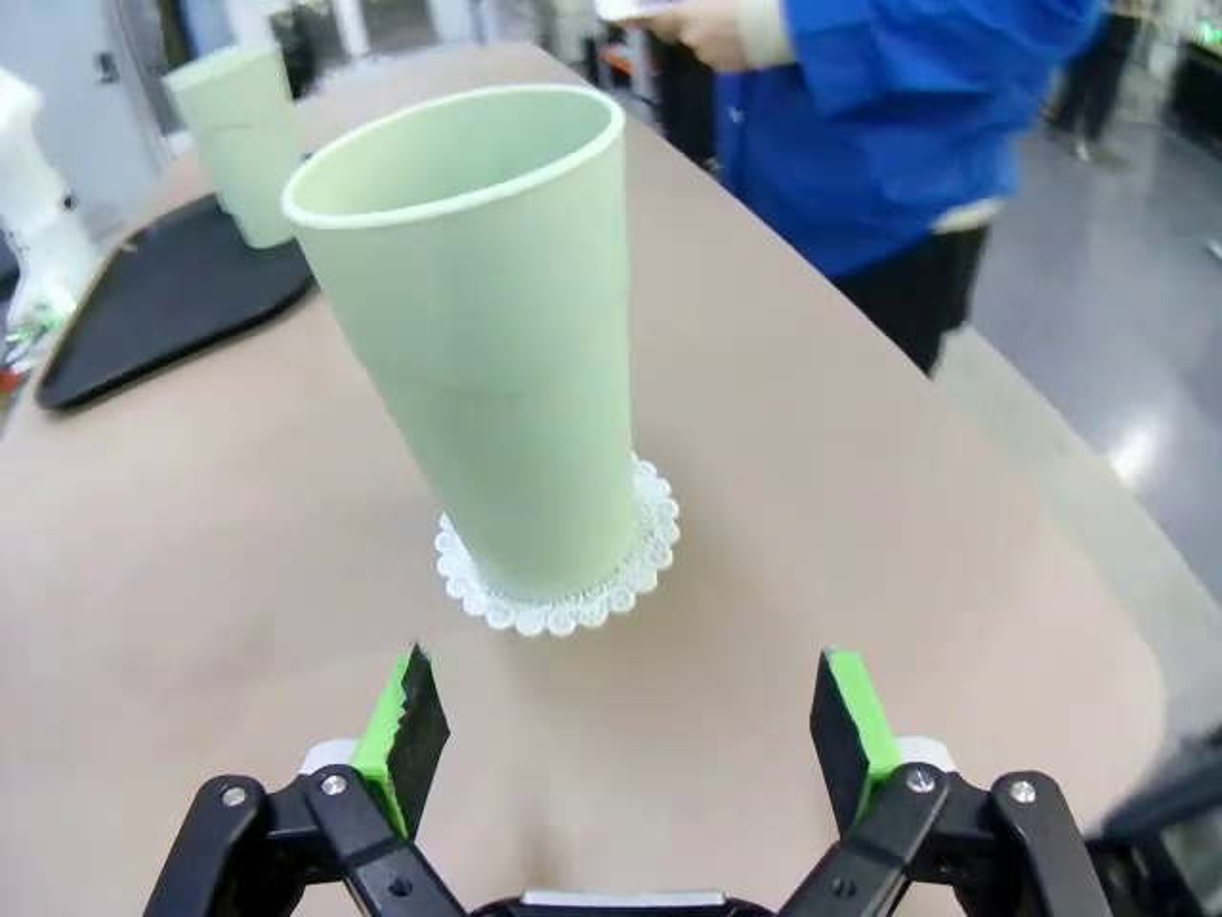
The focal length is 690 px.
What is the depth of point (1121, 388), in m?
1.503
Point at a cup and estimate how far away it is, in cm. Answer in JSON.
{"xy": [461, 224], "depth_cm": 12.7}
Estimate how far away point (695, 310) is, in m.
0.363
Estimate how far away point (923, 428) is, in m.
0.288
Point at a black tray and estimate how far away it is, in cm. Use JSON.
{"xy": [184, 285], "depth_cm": 47.3}
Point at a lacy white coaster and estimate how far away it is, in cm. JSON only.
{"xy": [587, 610], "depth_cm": 24.7}
